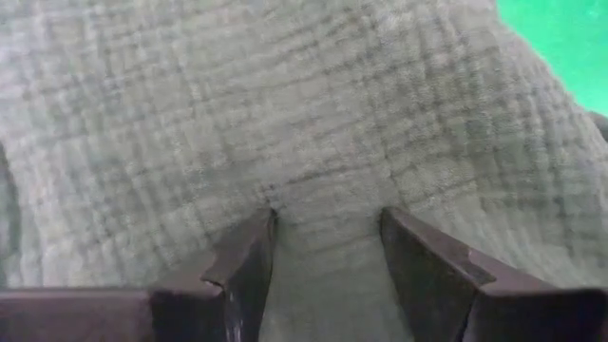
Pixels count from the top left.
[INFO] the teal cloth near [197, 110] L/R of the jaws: Left.
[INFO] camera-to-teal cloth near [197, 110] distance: 10 centimetres.
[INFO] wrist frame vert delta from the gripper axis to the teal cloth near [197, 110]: 4 centimetres up.
